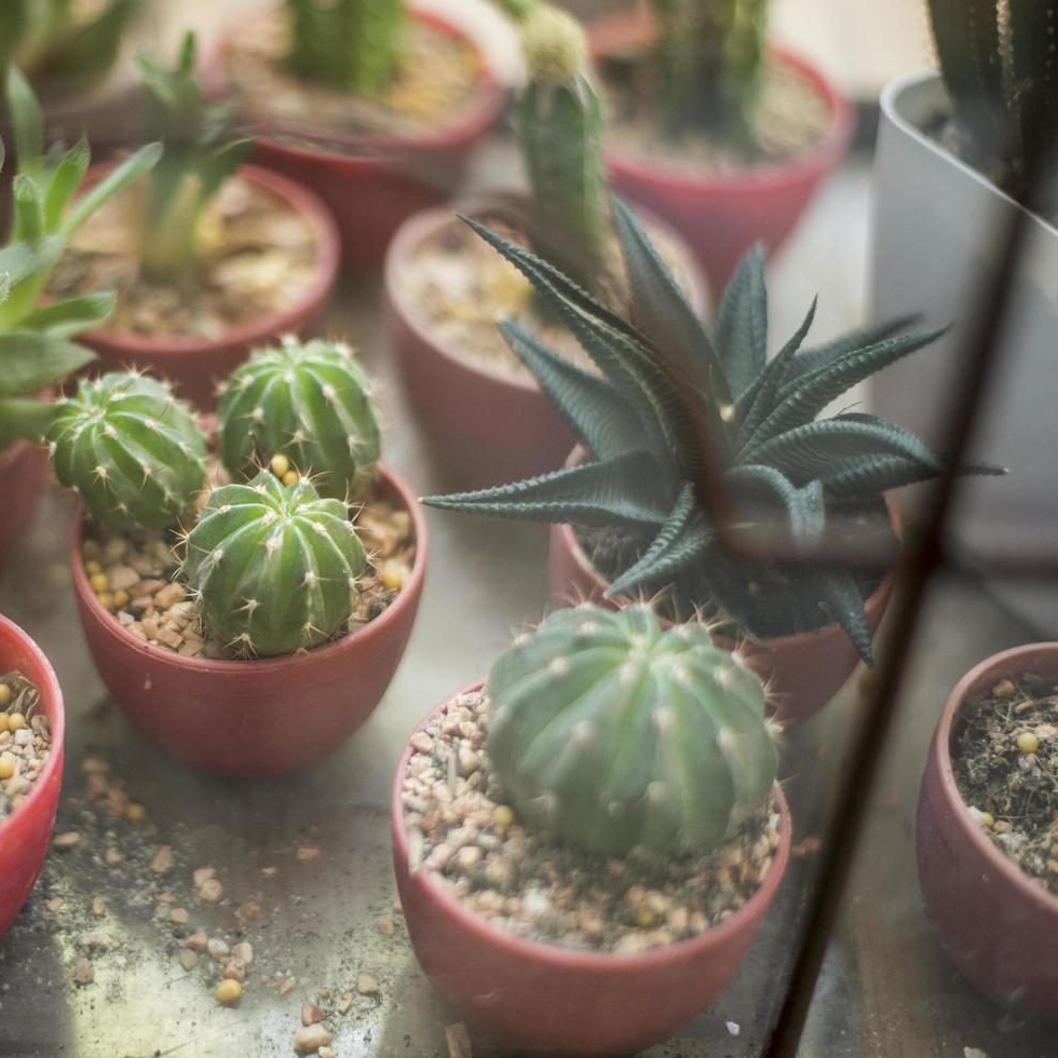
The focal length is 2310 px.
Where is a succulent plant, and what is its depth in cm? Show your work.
Position in the image: (710, 426)
Endpoints: (473, 222), (863, 594)
Apparent size = sqrt((863 - 473)^2 + (594 - 222)^2) = 539 px
Physical size ≈ 11.6 cm
Distance from the camera = focal length * physical size / apparent size = 2310 * 11.6 / 539 = 49.7 cm
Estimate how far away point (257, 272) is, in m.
0.625
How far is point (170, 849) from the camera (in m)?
0.515
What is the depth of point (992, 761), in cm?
48.1
